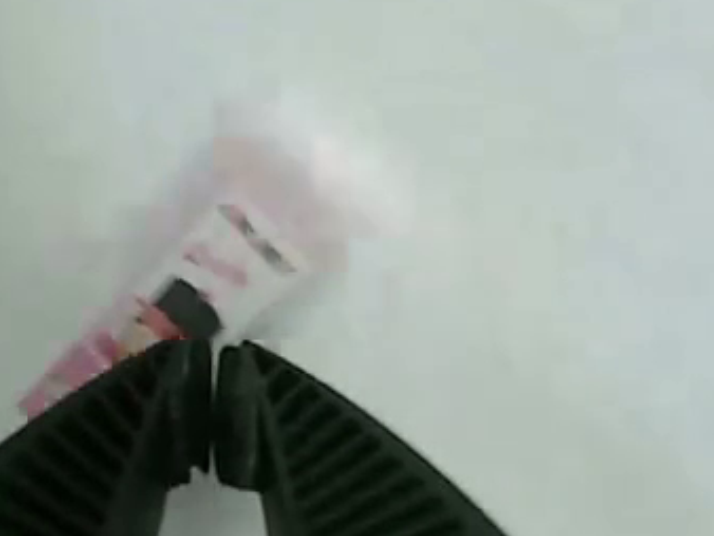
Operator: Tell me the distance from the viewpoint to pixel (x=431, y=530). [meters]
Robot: 0.099 meters
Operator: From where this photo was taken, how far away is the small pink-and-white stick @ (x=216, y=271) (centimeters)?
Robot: 15.2 centimeters
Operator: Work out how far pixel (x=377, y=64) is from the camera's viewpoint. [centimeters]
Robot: 14.3 centimeters
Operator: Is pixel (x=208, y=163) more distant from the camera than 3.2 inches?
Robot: Yes
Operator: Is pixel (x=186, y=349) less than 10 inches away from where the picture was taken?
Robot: Yes
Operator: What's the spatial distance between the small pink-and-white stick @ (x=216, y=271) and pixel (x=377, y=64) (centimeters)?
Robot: 4.1 centimeters
